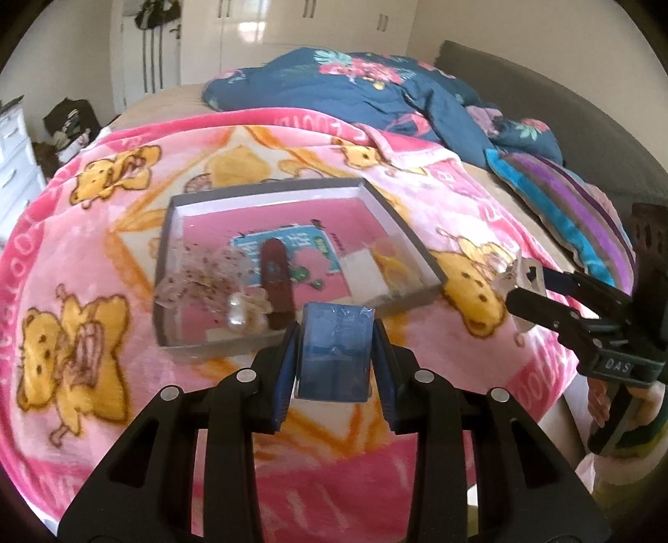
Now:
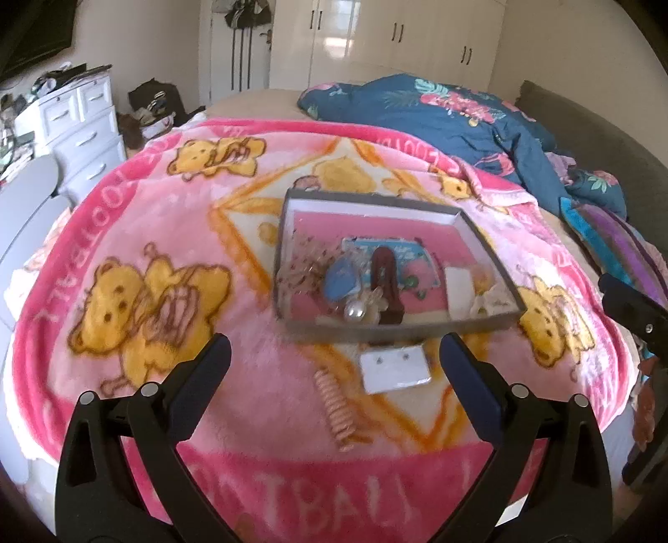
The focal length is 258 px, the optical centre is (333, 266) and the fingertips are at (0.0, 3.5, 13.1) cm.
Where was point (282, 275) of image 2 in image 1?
[160, 295]
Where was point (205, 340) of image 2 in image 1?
[113, 375]
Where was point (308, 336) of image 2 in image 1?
[199, 354]
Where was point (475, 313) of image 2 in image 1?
[385, 293]
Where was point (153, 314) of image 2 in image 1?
[71, 358]
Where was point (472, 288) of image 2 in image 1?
[378, 266]
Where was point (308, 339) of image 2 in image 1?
[200, 357]
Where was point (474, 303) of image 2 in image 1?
[382, 282]
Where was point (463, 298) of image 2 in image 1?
[368, 280]
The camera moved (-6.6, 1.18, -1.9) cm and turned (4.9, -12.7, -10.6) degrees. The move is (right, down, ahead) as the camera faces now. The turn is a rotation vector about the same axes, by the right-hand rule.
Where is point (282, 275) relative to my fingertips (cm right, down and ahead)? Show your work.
Match in image 1: (160, 295)
Lens distortion: too large to triangulate
Estimated depth ≈ 24.1 cm
Right of the camera = (x - centre x) * depth / focal length = (282 - 333) * 24.1 / 258 = -4.8 cm
Down from the camera = (y - centre y) * depth / focal length = (275 - 266) * 24.1 / 258 = 0.8 cm
Offset = (right, down, depth) - fingertips = (-4.8, 0.8, 24.1) - (0.0, 3.5, 13.1) = (-4.8, -2.7, 11.0) cm
Between the fingers? no
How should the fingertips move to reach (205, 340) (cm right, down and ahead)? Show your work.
Match in image 1: (113, 375)
Lens distortion: too large to triangulate
Estimated depth ≈ 21.5 cm
Right of the camera ≈ -12.1 cm
Down from the camera ≈ 7.0 cm
Offset = (right, down, depth) - fingertips = (-12.1, 7.0, 21.5) - (0.0, 3.5, 13.1) = (-12.1, 3.5, 8.4) cm
Between the fingers? no
